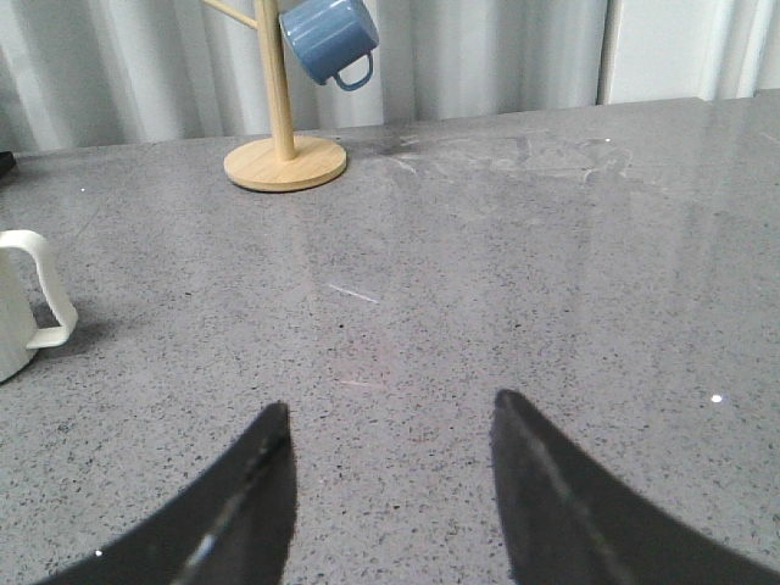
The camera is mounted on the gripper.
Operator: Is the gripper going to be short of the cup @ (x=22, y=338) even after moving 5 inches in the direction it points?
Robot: Yes
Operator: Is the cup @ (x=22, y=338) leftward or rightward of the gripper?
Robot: left
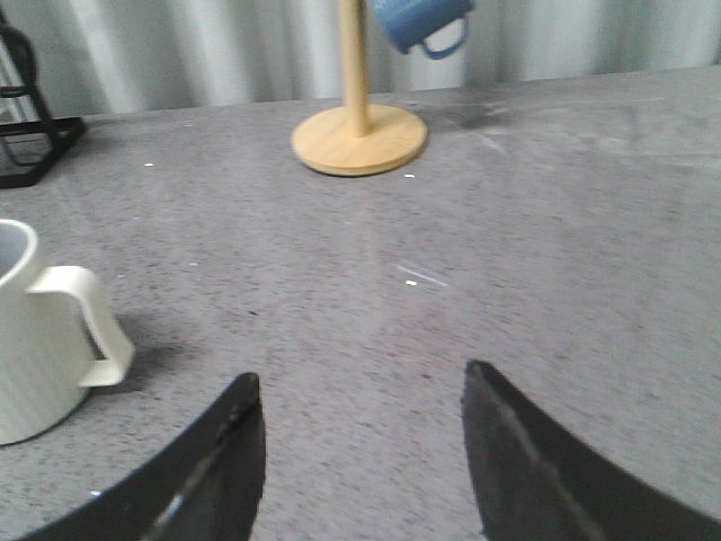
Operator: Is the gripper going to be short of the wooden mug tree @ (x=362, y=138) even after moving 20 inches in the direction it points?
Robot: No
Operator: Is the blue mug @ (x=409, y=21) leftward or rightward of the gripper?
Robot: right
